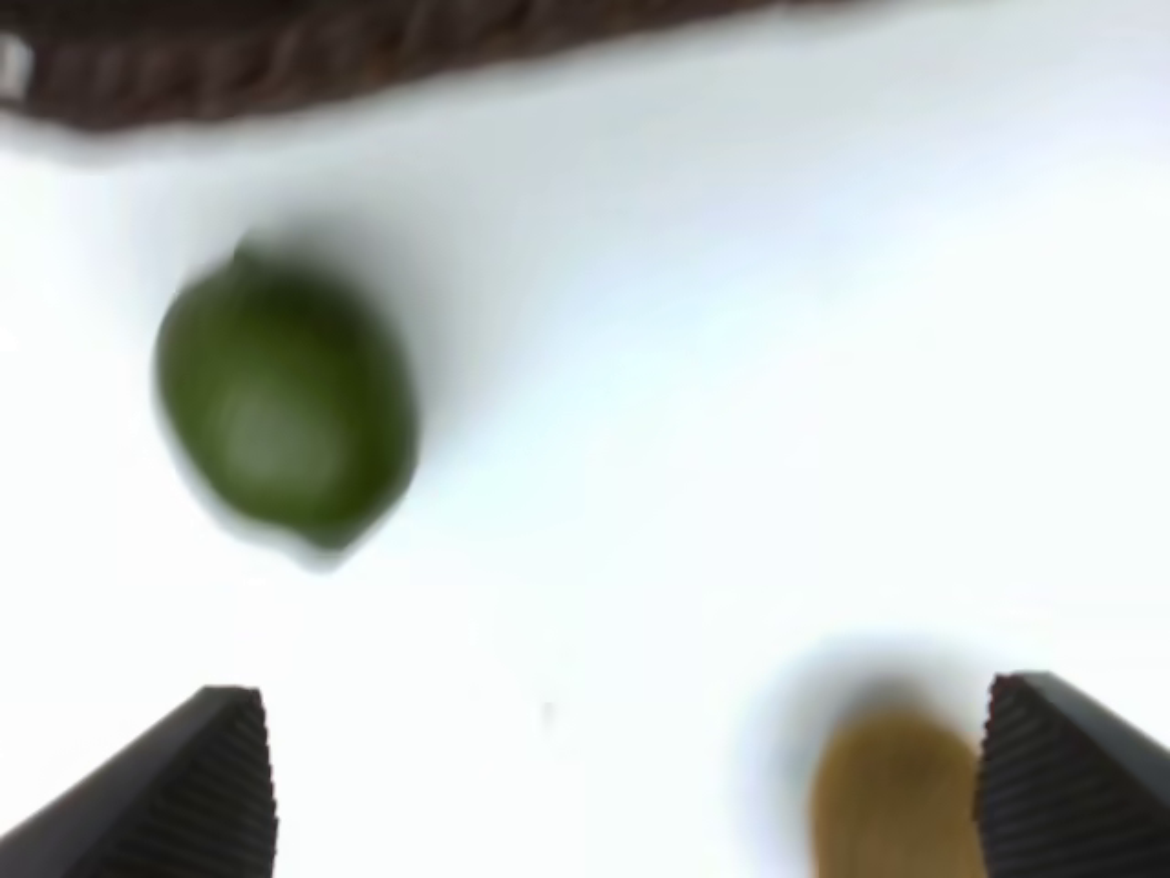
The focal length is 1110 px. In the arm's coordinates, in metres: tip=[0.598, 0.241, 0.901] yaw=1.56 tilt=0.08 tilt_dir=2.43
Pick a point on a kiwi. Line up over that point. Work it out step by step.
Kiwi: pixel (896, 798)
Spot straight below the gripper: (567, 326)
Error right in the picture ≈ 0.088 m
Error up in the picture ≈ -0.125 m
Picture right, in the arm's axes = (cos(yaw), sin(yaw)) = (cos(1.56), sin(1.56)) = (0.011, 1.000)
Picture up, in the arm's axes = (-sin(yaw), cos(yaw)) = (-1.000, 0.011)
Move = error right * picture right + error up * picture up = 0.088 * (0.011, 1.000) + (-0.125) * (-1.000, 0.011) = (0.126, 0.087) m
Target = tip + move = (0.598, 0.241) + (0.126, 0.087) = (0.724, 0.328) m
Distance to move = sqrt(0.126^2 + 0.087^2) = 0.153 m
Already lined up (within 0.02 m)? 0.153 >= 0.02, so no
